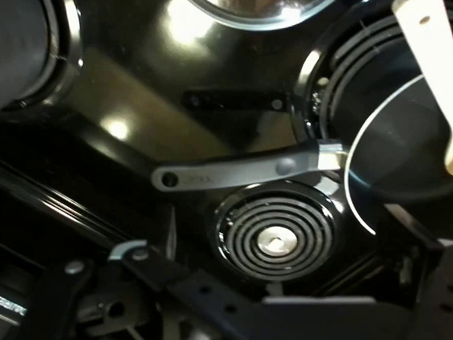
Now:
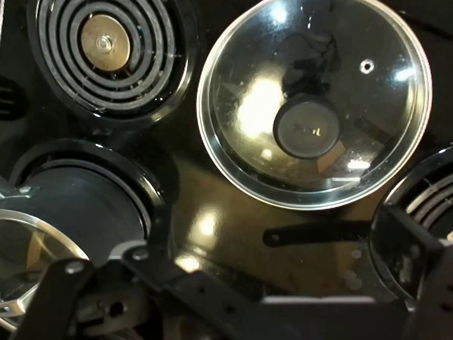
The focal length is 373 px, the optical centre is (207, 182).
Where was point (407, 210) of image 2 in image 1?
[336, 55]
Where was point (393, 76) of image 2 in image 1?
out of view
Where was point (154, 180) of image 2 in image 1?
out of view
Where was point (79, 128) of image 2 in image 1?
out of view
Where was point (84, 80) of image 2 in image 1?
out of view
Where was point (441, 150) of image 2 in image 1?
out of view
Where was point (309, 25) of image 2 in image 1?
out of view
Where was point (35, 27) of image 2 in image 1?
out of view
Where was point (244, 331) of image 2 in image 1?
on the gripper
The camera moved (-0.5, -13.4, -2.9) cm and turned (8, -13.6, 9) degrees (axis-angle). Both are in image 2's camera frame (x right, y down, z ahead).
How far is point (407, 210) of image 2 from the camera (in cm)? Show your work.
Same point in image 1: (336, 55)
Lens distortion: small
With the camera's turn undone = (336, 55) rotated by (-8, 13.6, -9) degrees = (417, 73)
Parallax in y = 73 - 210 = -137 px
Pixels from centre = 73 - 182 = -109 px
Depth = (focal length · move down - pixels from centre · move ahead) / parallax = (373 · (-13.4) - (-109) · (-2.9)) / (-137) = (-4998.2 - 316.1) / (-137) = -5314.3 / (-137) = 38.8 cm
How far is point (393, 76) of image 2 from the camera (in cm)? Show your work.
Same point in image 1: out of view, so can't triangulate
Depth ≈ 31.6 cm
